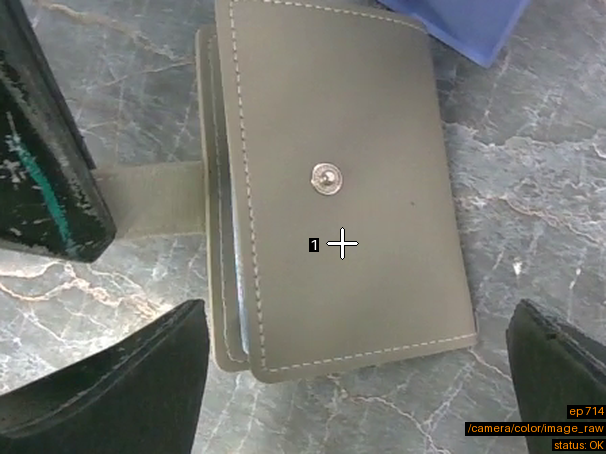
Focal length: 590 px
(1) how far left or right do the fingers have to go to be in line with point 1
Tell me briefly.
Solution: My estimate is 0.2 in to the left.
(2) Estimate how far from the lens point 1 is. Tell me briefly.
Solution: Close to 6.4 in.
